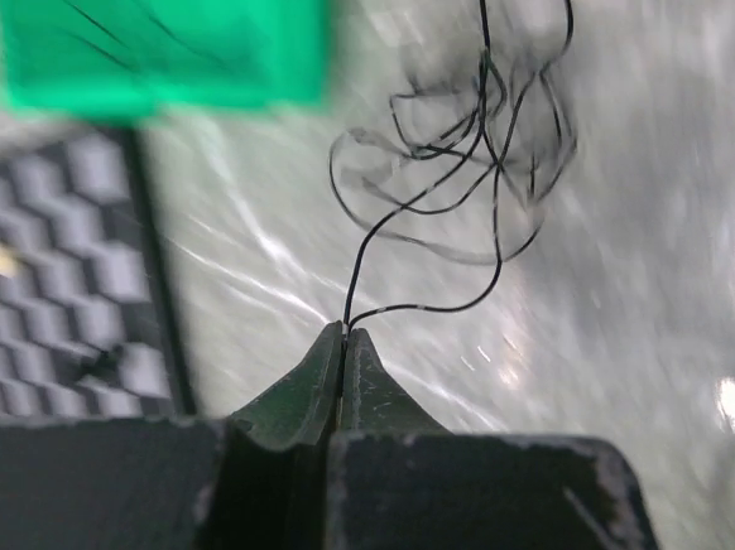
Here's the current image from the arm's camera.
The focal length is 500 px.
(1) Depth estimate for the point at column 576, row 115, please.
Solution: 21.1 cm
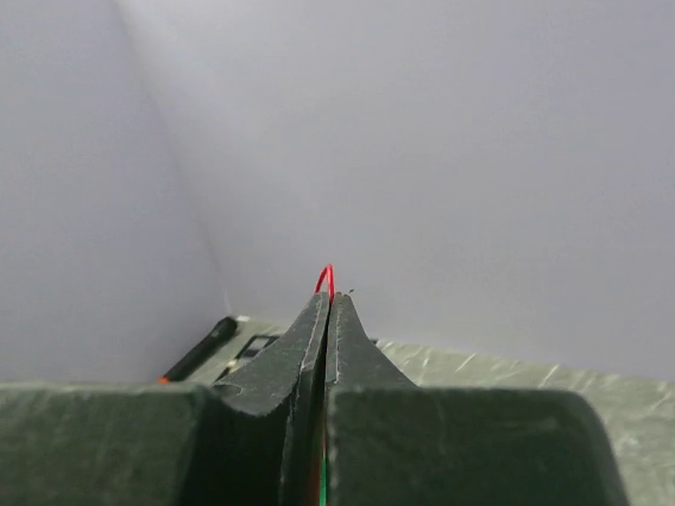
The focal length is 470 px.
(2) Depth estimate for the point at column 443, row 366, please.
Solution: 90.4 cm
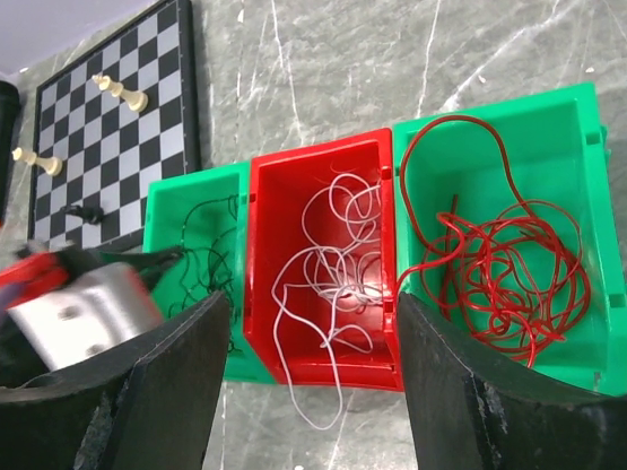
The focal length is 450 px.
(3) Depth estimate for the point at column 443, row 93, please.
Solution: 37.5 cm
